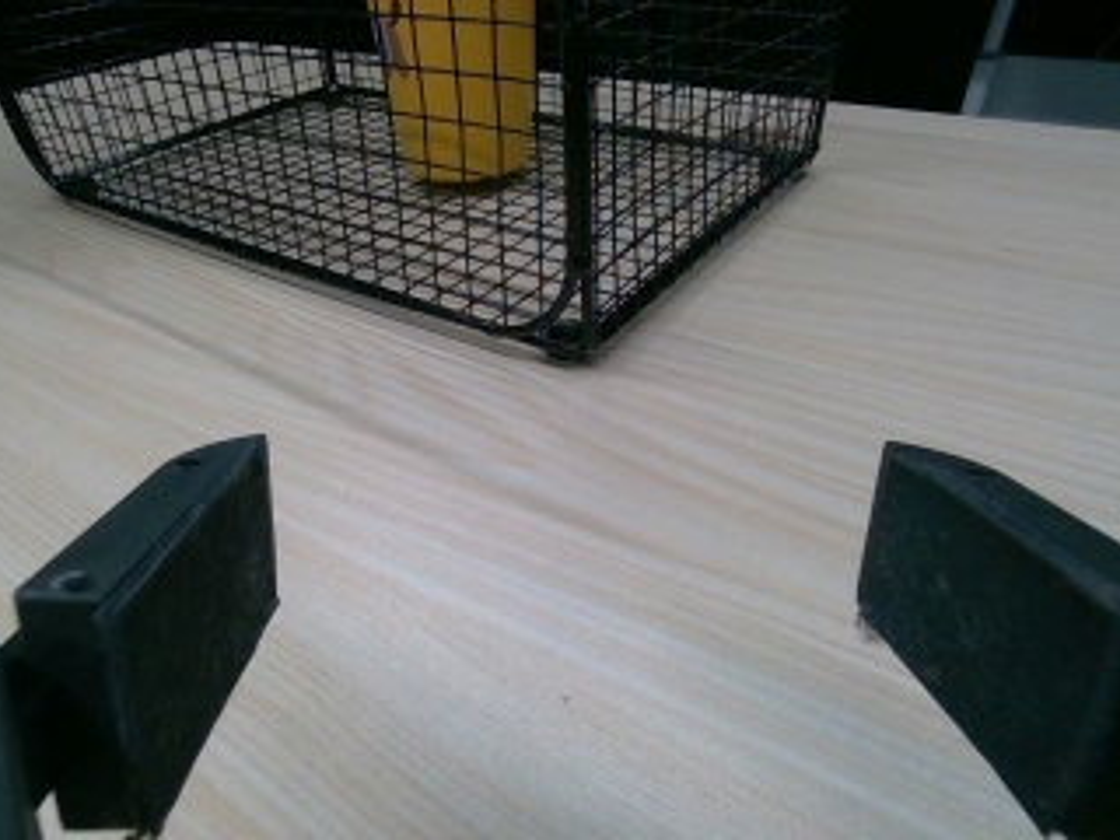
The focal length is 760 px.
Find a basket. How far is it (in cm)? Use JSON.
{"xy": [484, 162], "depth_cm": 34.9}
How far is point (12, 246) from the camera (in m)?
0.343
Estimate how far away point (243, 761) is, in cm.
14.1
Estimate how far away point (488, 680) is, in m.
0.152
